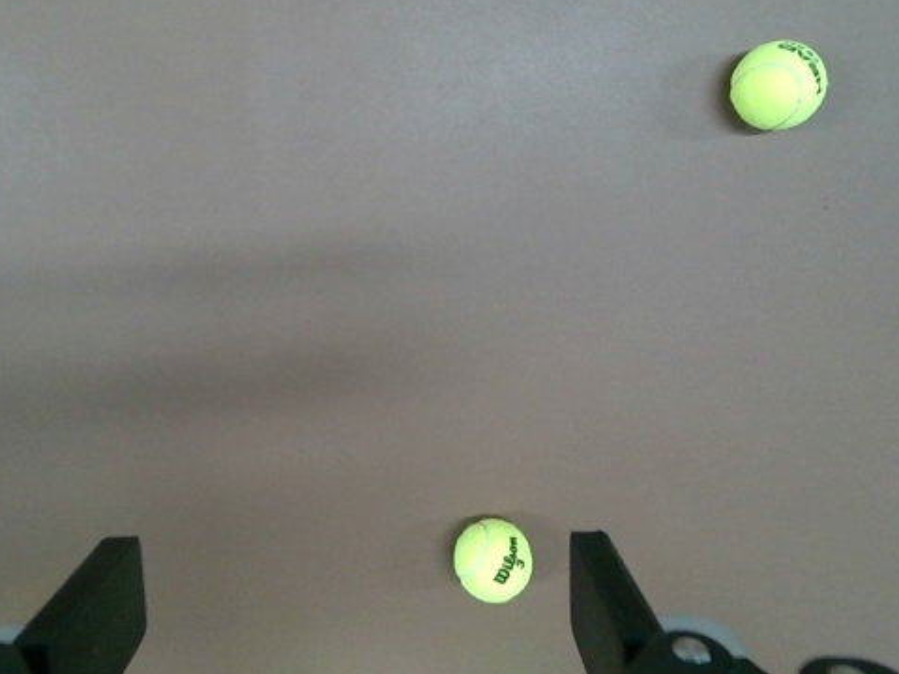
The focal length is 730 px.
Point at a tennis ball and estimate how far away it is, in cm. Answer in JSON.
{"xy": [778, 81], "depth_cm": 53.0}
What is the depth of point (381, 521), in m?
0.66
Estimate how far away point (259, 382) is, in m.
0.64
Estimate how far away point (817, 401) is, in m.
0.63
